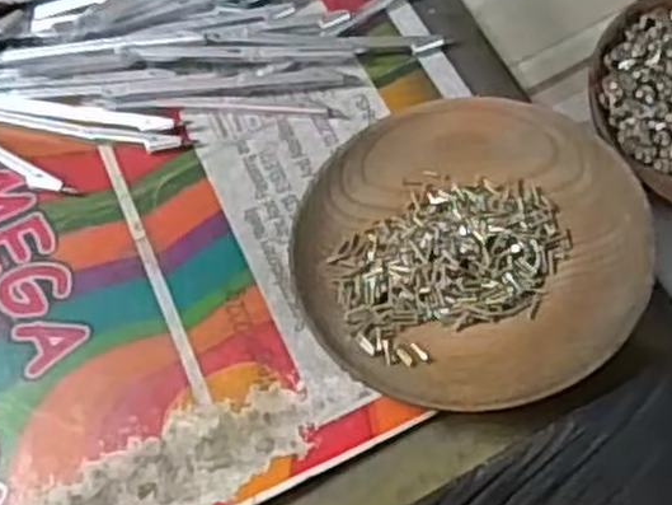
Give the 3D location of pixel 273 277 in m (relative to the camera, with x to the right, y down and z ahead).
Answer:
(-0.020, 0.008, 0.332)

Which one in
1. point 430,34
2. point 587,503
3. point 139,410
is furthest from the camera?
point 430,34

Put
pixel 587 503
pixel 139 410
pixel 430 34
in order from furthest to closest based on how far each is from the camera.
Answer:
pixel 430 34
pixel 139 410
pixel 587 503

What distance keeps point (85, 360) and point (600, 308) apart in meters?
0.168

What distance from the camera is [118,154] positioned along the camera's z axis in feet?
1.212

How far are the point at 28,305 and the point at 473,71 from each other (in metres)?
0.181

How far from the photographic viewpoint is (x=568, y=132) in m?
0.328

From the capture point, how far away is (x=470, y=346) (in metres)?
0.299

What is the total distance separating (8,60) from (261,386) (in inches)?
6.91

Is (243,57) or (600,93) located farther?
(243,57)

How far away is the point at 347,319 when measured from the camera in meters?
0.308

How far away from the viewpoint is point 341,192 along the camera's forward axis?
13.08 inches

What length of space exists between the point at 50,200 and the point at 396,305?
0.453 ft

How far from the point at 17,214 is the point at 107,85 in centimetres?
5.9

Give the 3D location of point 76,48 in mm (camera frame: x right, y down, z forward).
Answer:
(-100, -80, 390)

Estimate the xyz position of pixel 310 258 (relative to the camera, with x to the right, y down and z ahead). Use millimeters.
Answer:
(-7, 2, 319)

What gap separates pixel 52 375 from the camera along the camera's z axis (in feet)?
1.078

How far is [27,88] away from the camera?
0.386 metres

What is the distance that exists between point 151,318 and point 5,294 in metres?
0.052

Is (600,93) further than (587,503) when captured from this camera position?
Yes

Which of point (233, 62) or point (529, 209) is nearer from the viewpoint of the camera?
point (529, 209)

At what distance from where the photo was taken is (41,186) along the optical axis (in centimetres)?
36.5

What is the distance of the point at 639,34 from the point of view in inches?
13.56
